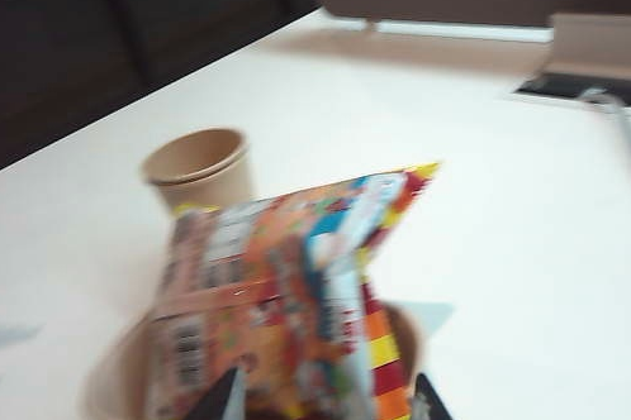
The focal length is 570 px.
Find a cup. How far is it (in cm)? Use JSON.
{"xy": [191, 157], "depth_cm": 45.9}
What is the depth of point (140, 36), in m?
3.11
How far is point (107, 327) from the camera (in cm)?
42.8
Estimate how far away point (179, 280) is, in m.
0.31
